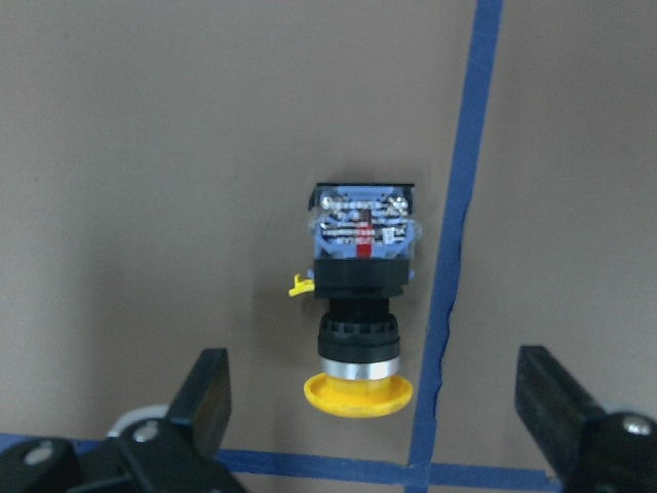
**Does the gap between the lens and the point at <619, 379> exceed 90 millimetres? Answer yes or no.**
Yes

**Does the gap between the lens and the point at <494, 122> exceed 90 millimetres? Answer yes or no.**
Yes

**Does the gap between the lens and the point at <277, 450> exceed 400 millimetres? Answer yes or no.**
No

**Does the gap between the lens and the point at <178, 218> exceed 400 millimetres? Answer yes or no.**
No

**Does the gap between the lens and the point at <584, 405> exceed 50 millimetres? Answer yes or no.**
Yes

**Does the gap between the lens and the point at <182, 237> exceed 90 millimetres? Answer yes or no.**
Yes

